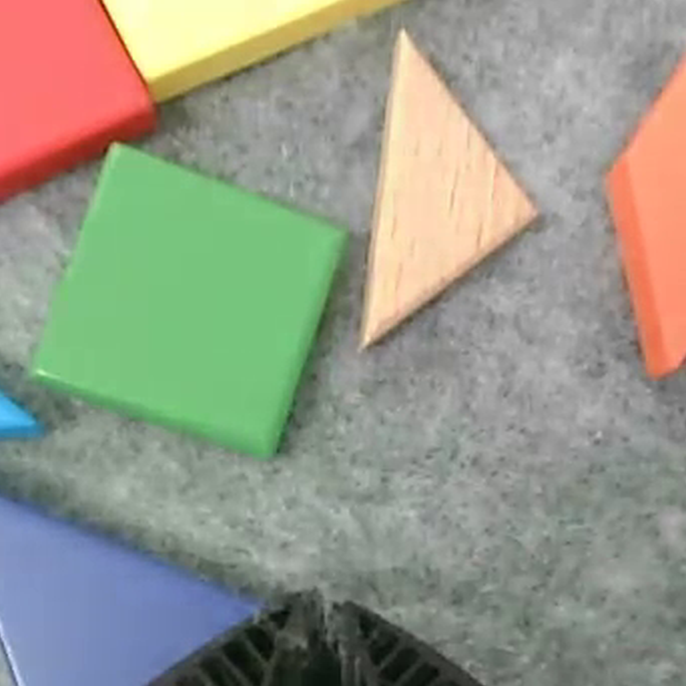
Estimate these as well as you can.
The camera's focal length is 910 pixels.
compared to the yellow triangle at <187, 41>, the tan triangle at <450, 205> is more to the right in this shot.
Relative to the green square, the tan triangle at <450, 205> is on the right in the image.
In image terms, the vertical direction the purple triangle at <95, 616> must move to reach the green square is up.
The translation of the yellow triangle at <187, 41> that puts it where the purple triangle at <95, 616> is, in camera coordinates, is 1 centimetre to the left, 8 centimetres down and 1 centimetre back.
